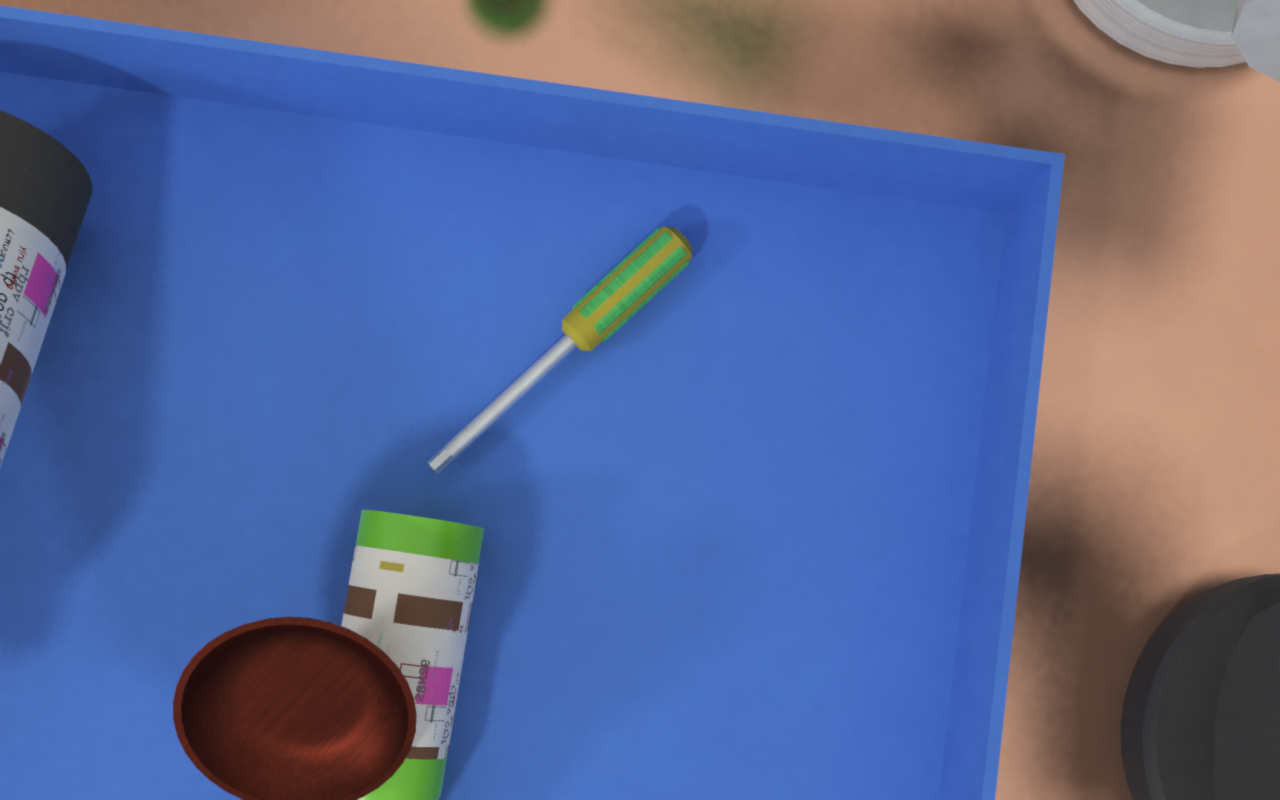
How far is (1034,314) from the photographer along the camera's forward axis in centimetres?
54.8

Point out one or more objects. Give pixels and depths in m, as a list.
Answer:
- bowl (294, 711): 0.537 m

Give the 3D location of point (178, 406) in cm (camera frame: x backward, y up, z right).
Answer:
(-61.6, -0.3, -20.5)

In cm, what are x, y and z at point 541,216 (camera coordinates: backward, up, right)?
(-62.8, 8.3, -4.5)

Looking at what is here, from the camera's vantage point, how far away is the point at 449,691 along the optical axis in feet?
1.85

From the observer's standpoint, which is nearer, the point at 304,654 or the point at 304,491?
the point at 304,654

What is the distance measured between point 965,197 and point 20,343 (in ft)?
1.31

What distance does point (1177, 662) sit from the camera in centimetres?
56.7

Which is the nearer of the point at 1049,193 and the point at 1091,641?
the point at 1049,193

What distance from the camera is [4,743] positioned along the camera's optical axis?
0.60 meters

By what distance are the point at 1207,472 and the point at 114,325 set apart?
1.613 ft

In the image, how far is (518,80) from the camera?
0.56m

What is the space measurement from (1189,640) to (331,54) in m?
0.42

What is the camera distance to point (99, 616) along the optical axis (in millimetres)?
603

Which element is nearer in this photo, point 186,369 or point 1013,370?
point 1013,370

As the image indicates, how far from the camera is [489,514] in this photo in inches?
23.97

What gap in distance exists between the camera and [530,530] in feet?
1.99

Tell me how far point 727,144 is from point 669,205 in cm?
5.0
